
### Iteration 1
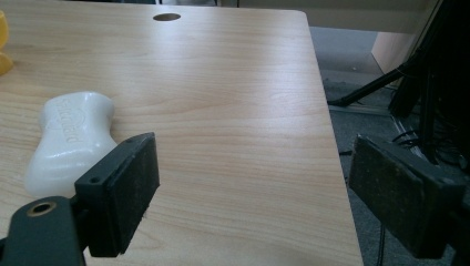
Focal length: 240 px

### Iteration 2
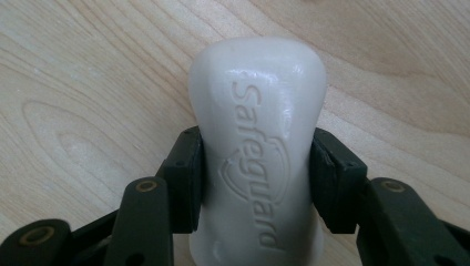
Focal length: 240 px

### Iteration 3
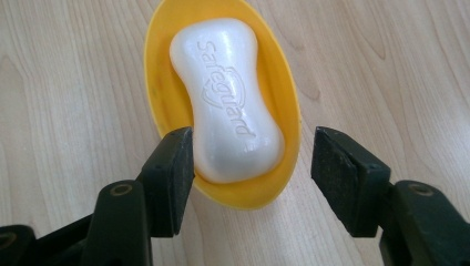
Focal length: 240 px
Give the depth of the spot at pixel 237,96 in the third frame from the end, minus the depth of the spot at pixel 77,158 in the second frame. 12.0 centimetres
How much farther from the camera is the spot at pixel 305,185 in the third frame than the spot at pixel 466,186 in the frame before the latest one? 6.5 centimetres
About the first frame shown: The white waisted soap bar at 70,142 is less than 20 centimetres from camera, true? yes
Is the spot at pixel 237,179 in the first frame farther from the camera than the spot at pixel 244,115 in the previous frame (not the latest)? yes
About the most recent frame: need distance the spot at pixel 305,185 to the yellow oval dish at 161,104 11.3 centimetres
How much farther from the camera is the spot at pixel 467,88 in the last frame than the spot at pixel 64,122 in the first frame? 3.3 centimetres
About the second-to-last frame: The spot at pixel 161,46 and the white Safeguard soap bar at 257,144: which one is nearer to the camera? the white Safeguard soap bar at 257,144
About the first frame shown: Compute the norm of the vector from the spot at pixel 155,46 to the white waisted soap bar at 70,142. 22.9 centimetres
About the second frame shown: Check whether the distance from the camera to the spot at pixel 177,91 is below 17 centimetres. yes
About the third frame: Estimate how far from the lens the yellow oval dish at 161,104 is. 13.5 centimetres
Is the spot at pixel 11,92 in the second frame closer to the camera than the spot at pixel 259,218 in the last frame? yes
